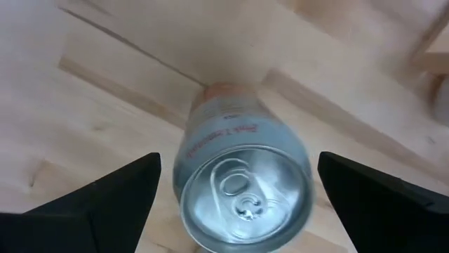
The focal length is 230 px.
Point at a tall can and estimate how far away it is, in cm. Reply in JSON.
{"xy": [243, 188], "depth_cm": 9.4}
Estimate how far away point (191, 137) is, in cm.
10.7
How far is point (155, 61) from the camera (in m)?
0.188
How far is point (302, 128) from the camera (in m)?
0.212
